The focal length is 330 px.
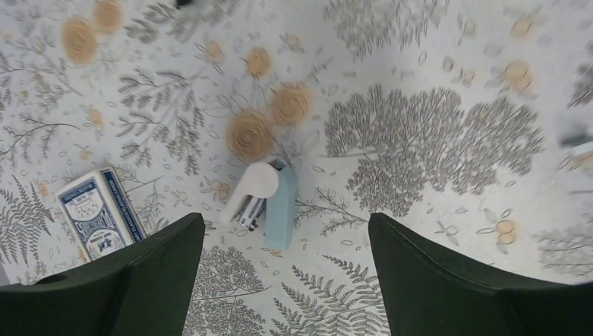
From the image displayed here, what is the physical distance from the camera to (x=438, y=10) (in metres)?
0.198

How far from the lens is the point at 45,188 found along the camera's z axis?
1.110 feet

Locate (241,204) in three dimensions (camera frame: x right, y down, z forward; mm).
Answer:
(-44, 29, 260)

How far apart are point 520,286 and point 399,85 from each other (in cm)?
17.2

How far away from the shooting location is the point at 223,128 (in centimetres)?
25.8

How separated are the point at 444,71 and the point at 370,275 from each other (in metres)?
0.151

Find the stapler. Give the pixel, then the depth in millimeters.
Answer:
[281, 209], 234 millimeters

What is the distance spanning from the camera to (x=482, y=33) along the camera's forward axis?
0.193 m

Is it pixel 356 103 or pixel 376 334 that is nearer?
pixel 356 103

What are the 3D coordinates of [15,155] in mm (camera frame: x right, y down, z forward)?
(-301, -13, 343)

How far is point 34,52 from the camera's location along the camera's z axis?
12.02 inches

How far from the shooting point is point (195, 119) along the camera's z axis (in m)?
0.265

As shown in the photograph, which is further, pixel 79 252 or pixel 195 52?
pixel 79 252

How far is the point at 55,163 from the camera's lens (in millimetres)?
327

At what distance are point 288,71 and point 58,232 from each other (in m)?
0.310

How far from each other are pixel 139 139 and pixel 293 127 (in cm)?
14.5

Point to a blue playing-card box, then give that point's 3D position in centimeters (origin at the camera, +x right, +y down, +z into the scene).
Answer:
(97, 217), at (-18.3, 4.5, 29.6)

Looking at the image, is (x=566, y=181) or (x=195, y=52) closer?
(x=566, y=181)

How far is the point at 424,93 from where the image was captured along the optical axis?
0.685 ft
